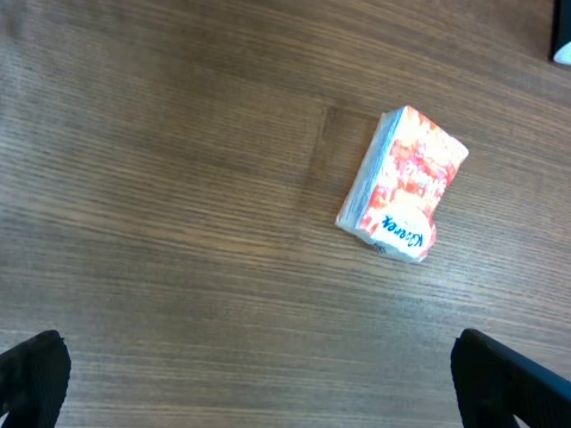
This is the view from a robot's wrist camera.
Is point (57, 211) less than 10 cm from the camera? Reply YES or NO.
NO.
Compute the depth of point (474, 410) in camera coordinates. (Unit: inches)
About 3.5 in.
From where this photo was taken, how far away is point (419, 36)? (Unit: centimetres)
About 24.9 cm.
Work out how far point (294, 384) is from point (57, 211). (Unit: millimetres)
About 165 mm.
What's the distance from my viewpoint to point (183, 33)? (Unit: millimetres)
About 204 mm.
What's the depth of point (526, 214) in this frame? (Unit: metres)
About 0.281 m.
